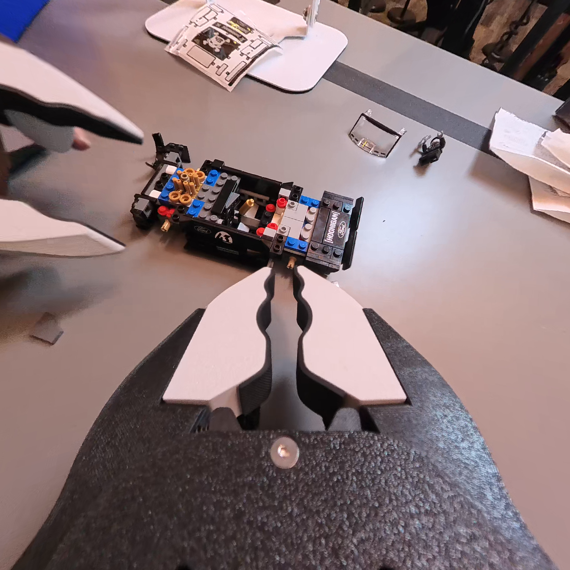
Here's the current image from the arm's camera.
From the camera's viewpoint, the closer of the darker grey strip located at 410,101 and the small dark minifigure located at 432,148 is the small dark minifigure.
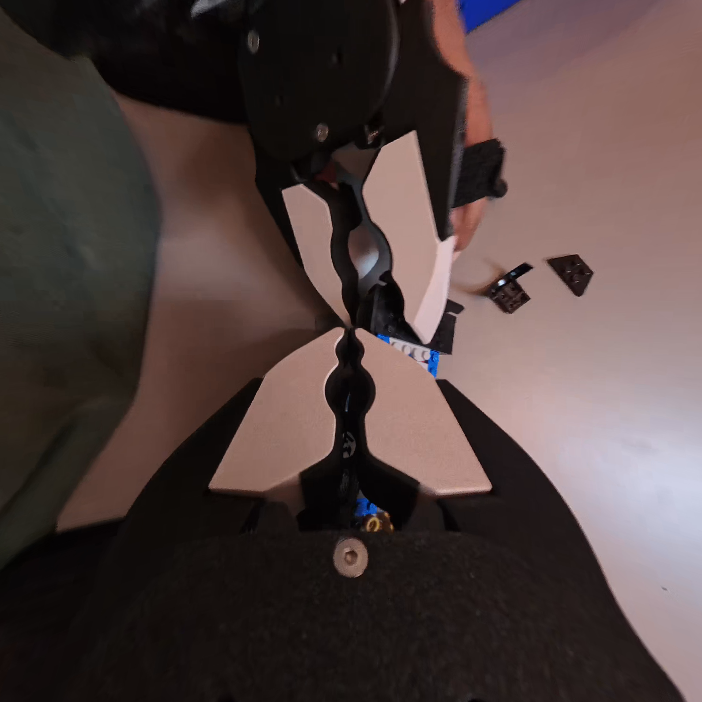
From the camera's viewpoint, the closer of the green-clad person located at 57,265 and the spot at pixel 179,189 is the green-clad person located at 57,265.
